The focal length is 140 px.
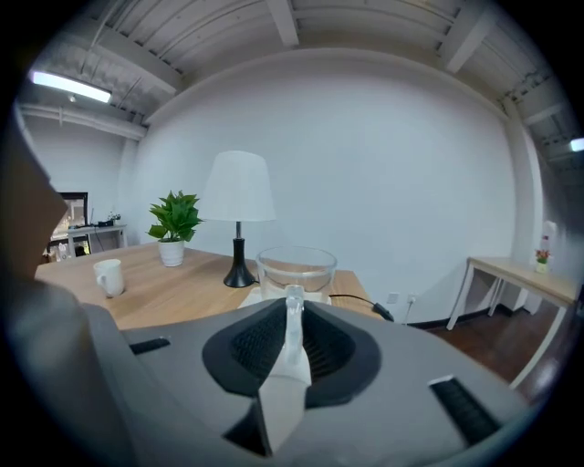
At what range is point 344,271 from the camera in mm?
545

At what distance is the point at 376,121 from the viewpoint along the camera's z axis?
0.809m

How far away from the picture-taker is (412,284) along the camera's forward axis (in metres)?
0.842

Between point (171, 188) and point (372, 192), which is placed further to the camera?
point (171, 188)

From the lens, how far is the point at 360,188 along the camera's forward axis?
35.48 inches

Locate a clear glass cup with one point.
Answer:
(297,269)

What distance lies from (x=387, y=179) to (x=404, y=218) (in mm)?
311

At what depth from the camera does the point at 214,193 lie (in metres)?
0.276

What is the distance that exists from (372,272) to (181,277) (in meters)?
1.115

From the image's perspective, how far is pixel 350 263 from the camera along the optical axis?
95.5 cm

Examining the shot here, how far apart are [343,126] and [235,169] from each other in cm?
103.8

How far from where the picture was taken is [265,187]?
1.085 feet

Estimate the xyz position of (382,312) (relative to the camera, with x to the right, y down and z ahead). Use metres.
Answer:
(0.207, 0.186, 0.257)

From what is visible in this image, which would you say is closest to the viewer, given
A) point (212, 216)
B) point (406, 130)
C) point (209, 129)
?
point (212, 216)

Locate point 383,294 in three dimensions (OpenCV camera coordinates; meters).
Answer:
(0.706, 0.487, 0.903)

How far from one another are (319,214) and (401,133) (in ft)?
3.075

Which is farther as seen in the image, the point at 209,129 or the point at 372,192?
the point at 209,129

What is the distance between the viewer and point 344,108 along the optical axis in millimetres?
857
